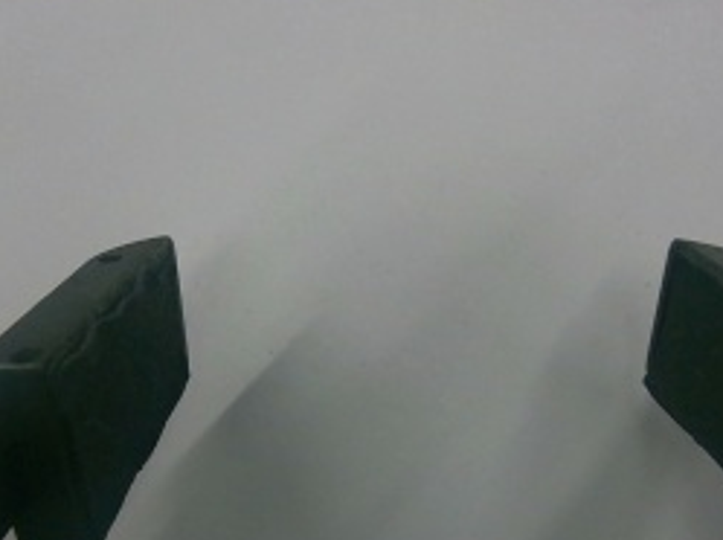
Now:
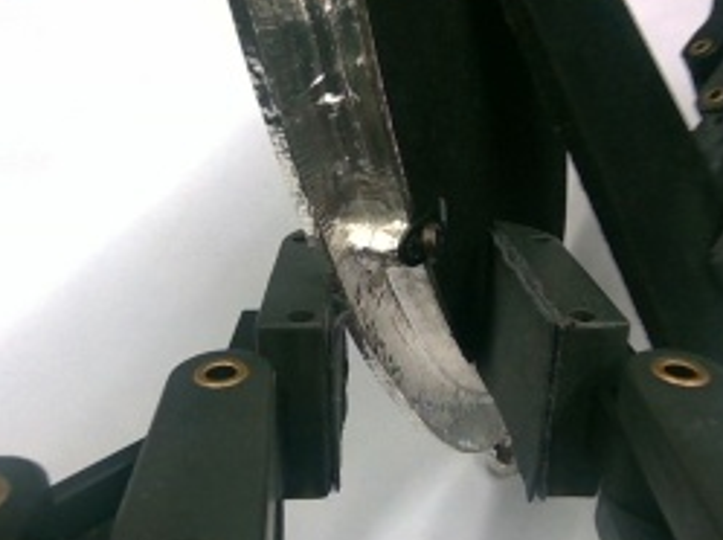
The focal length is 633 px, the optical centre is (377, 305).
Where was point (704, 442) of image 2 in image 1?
on the gripper
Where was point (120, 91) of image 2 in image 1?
out of view
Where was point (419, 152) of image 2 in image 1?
moved
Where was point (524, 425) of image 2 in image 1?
on the gripper
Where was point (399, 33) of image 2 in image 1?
moved
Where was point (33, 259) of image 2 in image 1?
out of view
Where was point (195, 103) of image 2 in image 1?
out of view
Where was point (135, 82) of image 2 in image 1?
out of view
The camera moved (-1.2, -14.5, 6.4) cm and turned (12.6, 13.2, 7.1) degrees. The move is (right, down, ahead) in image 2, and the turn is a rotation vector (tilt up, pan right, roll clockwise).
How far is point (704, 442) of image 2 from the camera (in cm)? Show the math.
Match in image 1: it moves with the camera, so can't triangulate
Depth by eye ~ 6.3 cm
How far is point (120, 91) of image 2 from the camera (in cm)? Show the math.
Match in image 1: out of view, so can't triangulate
Depth by eye ~ 25.7 cm
